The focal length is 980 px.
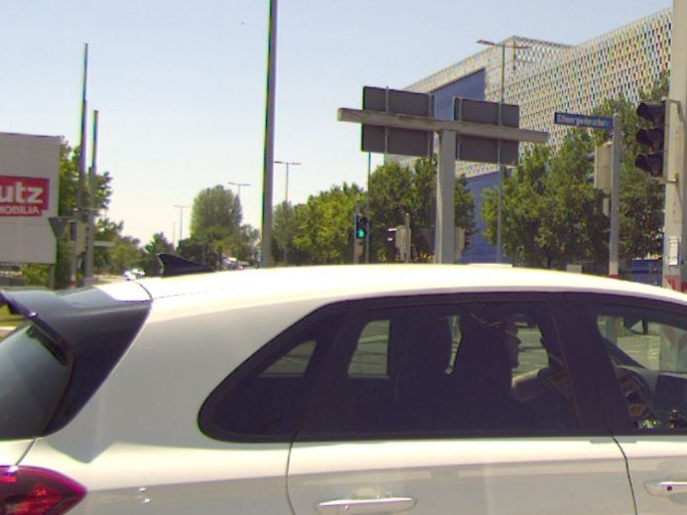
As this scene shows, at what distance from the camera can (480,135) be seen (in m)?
28.4

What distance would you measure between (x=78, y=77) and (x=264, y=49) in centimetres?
2587

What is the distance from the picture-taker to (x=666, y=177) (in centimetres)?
1012

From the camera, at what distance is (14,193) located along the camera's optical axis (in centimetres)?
3617

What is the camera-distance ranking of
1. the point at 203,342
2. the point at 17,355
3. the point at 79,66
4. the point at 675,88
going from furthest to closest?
the point at 79,66, the point at 675,88, the point at 203,342, the point at 17,355

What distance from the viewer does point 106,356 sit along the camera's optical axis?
96.1 inches

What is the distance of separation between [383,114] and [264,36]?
4824 millimetres

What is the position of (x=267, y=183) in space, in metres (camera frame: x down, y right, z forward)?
(-1.66, -1.63, 23.57)

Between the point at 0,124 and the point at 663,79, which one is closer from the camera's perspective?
the point at 663,79

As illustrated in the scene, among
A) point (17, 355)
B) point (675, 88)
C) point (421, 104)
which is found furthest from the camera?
point (421, 104)

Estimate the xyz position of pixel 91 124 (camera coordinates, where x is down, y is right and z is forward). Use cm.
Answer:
(-675, -1279, 5580)

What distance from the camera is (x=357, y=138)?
27.4 meters

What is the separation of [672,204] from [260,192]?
14.3 metres

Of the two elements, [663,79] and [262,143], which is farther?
[262,143]

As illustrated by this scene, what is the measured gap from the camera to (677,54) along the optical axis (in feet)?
32.8

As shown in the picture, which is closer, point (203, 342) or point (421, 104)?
point (203, 342)

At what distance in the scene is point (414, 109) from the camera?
1072 inches

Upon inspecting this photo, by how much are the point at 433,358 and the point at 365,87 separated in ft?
82.9

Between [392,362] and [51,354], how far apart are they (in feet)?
4.49

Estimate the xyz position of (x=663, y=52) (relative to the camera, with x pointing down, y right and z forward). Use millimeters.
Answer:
(-2180, 3488, 10262)

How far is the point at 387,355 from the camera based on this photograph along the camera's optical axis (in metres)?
3.45

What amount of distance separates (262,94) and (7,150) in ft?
51.5

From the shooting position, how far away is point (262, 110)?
23374 millimetres
